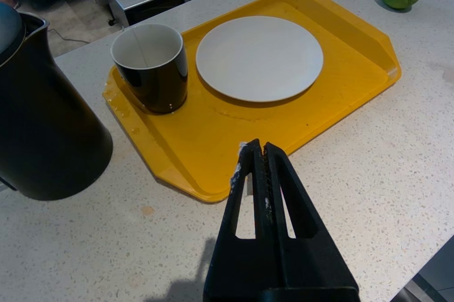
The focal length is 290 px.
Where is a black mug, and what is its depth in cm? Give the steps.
Position in the image: (147, 47)
Opposite edges: (126, 82), (185, 52)
Size in the image = sqrt((185 - 126)^2 + (82 - 52)^2) = 66 px
Physical size ≈ 8.3 cm
Distance from the camera = focal length * physical size / size in the image = 290 * 8.3 / 66 = 36.5 cm
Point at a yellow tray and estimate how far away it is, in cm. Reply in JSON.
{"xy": [187, 140], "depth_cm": 40.1}
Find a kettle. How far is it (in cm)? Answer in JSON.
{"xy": [31, 137], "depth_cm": 28.3}
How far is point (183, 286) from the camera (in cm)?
30.4
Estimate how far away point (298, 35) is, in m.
0.493
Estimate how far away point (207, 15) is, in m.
0.554
